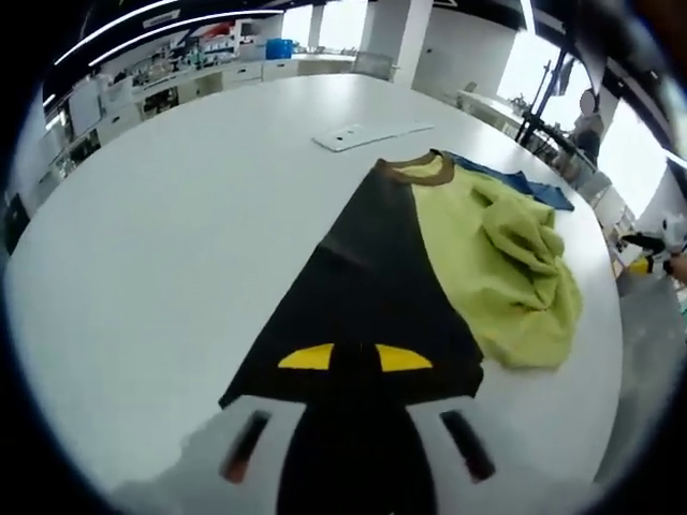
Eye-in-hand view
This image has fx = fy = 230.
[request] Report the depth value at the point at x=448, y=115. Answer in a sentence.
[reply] The point at x=448, y=115 appears at a camera distance of 55.9 cm.
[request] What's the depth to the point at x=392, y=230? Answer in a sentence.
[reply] The point at x=392, y=230 sits 18.9 cm from the camera.
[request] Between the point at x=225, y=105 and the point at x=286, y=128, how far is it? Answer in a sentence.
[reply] The Euclidean distance from the point at x=286, y=128 to the point at x=225, y=105 measures 26.3 cm.
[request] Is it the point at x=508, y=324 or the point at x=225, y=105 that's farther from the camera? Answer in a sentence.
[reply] Measured from the camera, the farther of the point at x=508, y=324 and the point at x=225, y=105 is the point at x=225, y=105.
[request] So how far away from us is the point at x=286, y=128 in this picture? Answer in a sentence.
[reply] The distance from the camera to the point at x=286, y=128 is 30.9 cm.
